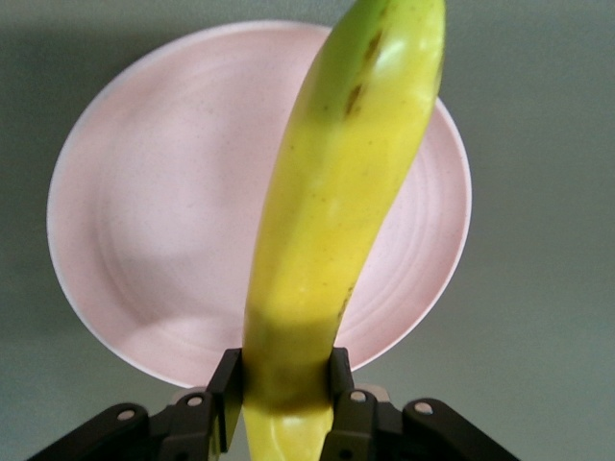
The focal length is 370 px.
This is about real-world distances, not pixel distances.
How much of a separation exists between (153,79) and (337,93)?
0.09 meters

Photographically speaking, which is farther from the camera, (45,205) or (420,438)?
(45,205)

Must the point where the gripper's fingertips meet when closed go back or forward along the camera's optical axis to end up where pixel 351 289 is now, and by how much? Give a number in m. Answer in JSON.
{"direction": "back", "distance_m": 0.033}

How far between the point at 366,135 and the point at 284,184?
2.9cm

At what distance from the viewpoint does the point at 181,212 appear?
0.592 ft

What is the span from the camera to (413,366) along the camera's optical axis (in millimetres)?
278

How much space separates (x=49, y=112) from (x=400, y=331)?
207 millimetres

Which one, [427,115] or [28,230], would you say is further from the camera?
[28,230]

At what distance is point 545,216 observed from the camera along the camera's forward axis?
0.23 meters

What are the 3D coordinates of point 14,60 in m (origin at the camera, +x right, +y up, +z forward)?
(-0.115, 0.067, 0.144)

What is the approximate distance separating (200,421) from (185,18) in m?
0.15

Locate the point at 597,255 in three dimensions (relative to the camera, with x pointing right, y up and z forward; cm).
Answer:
(20.4, -1.7, 26.1)

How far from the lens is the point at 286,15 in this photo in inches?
6.11

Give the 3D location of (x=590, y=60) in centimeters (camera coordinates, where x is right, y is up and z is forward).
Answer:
(14.5, 8.9, 19.1)

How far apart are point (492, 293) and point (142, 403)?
0.25 m

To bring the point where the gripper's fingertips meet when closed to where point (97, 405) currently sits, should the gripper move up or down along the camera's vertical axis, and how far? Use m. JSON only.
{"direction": "down", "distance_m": 0.052}

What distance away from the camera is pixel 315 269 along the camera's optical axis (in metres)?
0.12

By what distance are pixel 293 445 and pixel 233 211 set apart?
10.7cm

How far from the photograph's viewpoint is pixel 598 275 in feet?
0.89

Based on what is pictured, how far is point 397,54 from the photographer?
3.70 inches

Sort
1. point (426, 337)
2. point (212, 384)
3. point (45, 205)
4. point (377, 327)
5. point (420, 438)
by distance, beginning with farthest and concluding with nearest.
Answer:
point (426, 337) > point (377, 327) > point (45, 205) > point (212, 384) > point (420, 438)

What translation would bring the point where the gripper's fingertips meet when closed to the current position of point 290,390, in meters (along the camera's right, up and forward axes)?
(0.004, 0.001, -0.027)

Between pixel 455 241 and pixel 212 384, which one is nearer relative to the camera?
pixel 212 384

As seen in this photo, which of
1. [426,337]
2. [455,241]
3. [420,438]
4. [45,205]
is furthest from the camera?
[426,337]

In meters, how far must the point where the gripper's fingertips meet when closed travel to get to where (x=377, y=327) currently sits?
0.08

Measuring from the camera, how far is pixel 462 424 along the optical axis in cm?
10.1

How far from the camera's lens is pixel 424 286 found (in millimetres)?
215
